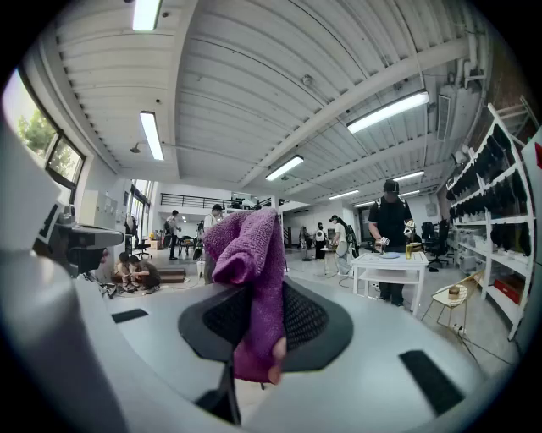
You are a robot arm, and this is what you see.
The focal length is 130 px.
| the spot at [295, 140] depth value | 206cm |
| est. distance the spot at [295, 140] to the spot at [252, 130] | 77cm |
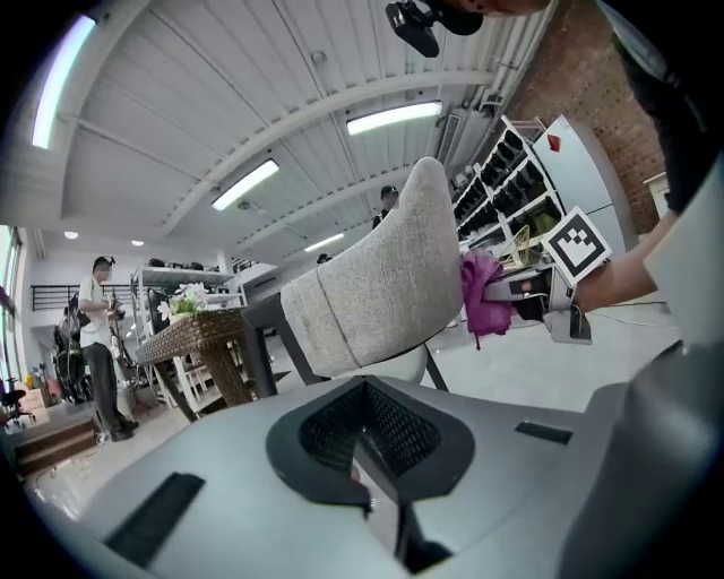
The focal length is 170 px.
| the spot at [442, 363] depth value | 108cm |
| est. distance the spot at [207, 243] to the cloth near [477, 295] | 481cm |
